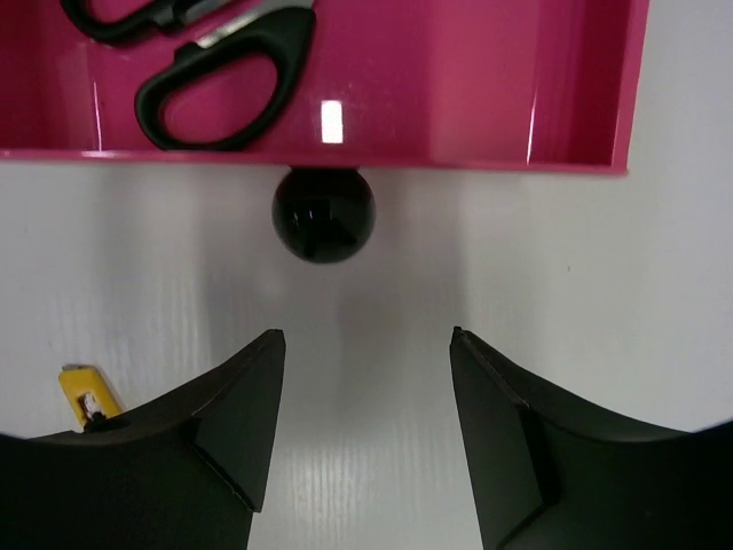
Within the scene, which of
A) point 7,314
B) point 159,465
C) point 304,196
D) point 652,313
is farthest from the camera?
point 652,313

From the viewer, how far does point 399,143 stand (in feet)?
0.494

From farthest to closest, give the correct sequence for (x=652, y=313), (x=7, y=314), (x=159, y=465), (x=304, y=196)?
1. (x=652, y=313)
2. (x=7, y=314)
3. (x=304, y=196)
4. (x=159, y=465)

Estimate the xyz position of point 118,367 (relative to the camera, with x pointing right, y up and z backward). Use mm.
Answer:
(-105, -36, -184)

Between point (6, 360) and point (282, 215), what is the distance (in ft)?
0.466

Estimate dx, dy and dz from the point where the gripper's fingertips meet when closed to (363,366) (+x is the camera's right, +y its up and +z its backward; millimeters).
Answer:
(-2, -16, -48)

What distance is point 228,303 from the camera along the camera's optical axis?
0.189 meters

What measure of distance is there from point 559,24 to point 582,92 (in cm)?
2.7

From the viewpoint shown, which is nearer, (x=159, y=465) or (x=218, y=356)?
(x=159, y=465)

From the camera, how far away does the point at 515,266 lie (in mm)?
204

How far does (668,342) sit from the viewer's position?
0.704 feet

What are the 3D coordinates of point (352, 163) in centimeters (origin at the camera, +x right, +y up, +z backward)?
(-0.6, 3.0, -11.6)

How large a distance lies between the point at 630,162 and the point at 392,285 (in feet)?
0.419

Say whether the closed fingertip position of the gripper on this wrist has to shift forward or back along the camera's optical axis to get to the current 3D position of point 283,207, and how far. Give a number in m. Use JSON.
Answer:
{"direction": "back", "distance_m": 0.025}

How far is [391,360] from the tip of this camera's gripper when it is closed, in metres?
0.052

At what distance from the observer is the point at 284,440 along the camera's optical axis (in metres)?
0.193

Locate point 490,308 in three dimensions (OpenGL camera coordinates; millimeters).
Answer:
(52, -13, -203)

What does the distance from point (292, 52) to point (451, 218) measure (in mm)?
96

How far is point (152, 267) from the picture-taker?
0.185m

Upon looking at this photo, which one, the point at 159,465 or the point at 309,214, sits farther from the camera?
the point at 309,214

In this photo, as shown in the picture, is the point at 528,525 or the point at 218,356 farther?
the point at 218,356

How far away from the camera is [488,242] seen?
20.3 centimetres

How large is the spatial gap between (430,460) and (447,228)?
0.104 m

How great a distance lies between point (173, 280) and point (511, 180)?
0.503ft

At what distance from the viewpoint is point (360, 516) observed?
0.648 feet

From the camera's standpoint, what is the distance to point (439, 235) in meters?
0.200

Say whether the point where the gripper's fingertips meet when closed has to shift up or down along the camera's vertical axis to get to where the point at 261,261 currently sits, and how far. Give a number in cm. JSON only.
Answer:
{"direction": "up", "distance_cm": 3.0}
